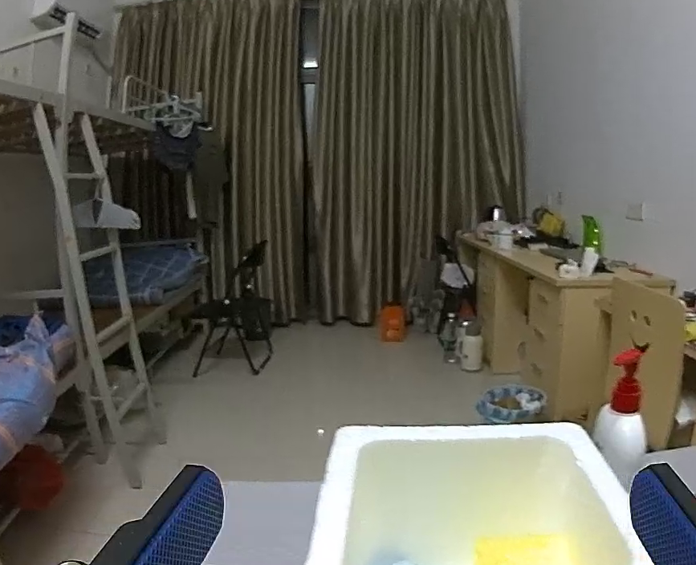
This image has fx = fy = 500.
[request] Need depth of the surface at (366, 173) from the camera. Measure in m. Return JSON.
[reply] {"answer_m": 3.711}
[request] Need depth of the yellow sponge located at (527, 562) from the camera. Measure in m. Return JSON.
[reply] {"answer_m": 0.256}
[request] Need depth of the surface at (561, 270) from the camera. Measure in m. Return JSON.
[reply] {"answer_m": 1.818}
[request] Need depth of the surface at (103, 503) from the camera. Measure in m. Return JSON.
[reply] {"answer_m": 1.576}
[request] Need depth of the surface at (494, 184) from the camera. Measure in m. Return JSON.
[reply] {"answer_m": 3.735}
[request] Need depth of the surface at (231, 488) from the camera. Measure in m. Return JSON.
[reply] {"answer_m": 0.521}
